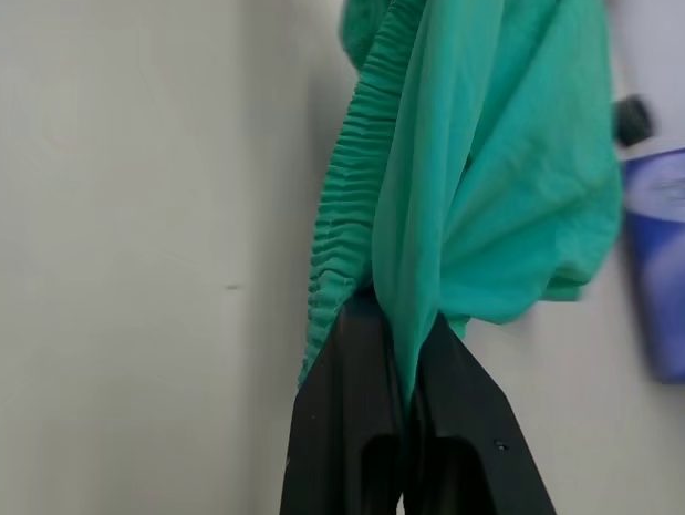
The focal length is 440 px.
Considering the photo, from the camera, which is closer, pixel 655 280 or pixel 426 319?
pixel 426 319

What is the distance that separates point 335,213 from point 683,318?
473 mm

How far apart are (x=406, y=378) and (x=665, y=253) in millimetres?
501

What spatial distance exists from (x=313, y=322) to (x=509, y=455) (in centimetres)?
5.0

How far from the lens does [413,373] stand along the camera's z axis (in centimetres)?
6.6

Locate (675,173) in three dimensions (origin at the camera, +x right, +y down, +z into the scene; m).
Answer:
(0.352, -0.089, 0.460)

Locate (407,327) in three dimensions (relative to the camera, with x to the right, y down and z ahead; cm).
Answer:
(1.1, 1.1, 7.1)

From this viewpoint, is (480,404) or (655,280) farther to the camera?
(655,280)

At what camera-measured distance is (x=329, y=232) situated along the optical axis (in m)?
0.103

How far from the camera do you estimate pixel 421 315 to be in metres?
0.070

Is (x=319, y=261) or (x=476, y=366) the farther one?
(x=319, y=261)

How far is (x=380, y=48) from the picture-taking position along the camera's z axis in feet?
0.386

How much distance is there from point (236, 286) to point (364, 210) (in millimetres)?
123

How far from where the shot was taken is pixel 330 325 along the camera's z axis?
0.091m

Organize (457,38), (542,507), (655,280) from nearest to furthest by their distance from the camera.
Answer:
(542,507) < (457,38) < (655,280)

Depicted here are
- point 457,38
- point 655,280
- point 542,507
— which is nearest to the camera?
point 542,507

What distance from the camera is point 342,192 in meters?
0.108

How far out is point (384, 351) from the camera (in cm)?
6.8

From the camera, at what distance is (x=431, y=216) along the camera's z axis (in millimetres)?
75

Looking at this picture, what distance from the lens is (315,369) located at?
0.214ft

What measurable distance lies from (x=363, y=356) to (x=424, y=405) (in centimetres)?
1.1

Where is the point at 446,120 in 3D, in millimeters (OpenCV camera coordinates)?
(19, -25, 79)

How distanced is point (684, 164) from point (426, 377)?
0.538 metres
